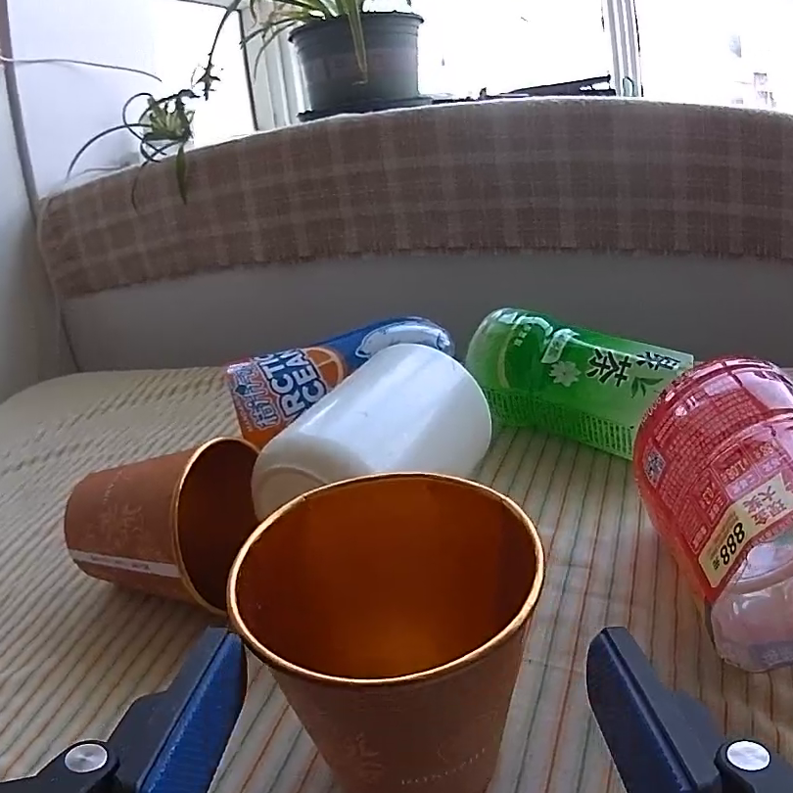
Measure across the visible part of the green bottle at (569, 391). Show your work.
Physical size: about 5.6 cm
Edge pixels: (558, 433), (587, 330)
Apparent size = sqrt((587 - 558)^2 + (433 - 330)^2) = 107 px
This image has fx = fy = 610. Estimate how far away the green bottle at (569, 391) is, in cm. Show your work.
Distance = focal length * physical size / apparent size = 610 * 5.6 / 107 = 31.9 cm
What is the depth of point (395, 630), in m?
0.179
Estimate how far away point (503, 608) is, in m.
0.150
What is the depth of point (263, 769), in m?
0.177
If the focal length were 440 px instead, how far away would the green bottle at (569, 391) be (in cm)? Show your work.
Distance = focal length * physical size / apparent size = 440 * 5.6 / 107 = 23.0 cm
